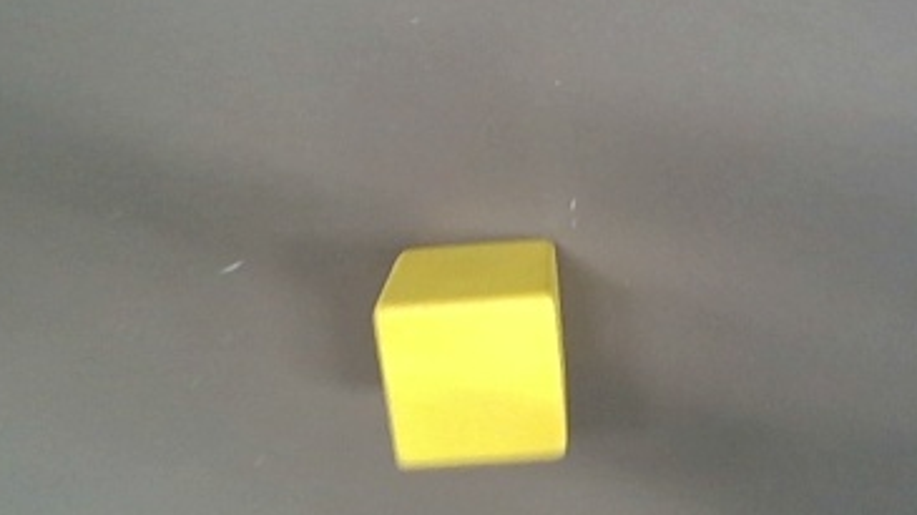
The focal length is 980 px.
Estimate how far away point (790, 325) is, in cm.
31.2
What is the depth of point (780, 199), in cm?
30.0
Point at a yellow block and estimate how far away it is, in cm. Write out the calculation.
Pixel: (471, 355)
Edges: (463, 245), (478, 463)
Size in pixels = √((478 - 463)² + (463 - 245)²) = 219 px
Physical size ≈ 6.4 cm
Depth = focal length × physical size / size in pixels = 980 × 6.4 / 219 = 28.6 cm
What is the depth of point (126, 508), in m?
0.34
